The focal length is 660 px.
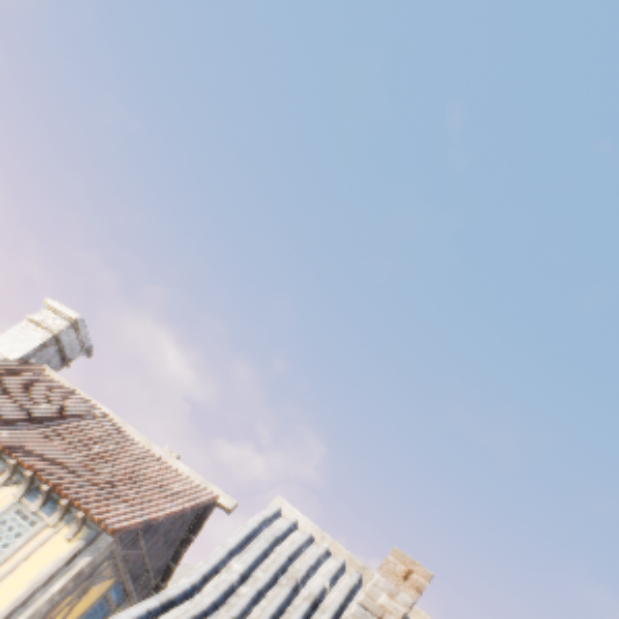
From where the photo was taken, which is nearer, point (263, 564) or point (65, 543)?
point (263, 564)

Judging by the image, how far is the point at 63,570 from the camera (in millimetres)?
12456

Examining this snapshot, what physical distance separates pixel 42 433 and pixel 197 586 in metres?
11.3

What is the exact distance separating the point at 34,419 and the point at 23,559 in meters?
3.93

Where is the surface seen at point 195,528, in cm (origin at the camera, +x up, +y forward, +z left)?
(-562, 1602, 283)

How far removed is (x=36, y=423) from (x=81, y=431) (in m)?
1.07

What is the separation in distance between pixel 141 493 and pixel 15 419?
3316 mm

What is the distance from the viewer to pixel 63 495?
518 inches

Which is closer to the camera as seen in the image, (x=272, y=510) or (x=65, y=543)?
(x=272, y=510)

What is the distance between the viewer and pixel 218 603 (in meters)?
5.51

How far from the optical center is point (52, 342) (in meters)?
19.4

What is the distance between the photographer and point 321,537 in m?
7.56

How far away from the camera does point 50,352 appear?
19467 millimetres

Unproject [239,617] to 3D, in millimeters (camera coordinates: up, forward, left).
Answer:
(-2735, 5465, 614)

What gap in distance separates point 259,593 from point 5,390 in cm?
1277

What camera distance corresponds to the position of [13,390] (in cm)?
1681

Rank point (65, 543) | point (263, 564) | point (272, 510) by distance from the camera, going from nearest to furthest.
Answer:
point (263, 564)
point (272, 510)
point (65, 543)

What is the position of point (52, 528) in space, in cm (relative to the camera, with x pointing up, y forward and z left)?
(-453, 1302, 515)

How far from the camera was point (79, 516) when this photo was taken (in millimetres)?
12834

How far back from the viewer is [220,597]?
558cm

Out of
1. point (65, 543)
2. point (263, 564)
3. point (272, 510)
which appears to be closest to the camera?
point (263, 564)

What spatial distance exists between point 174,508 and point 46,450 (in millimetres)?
3120

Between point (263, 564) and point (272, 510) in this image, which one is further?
point (272, 510)
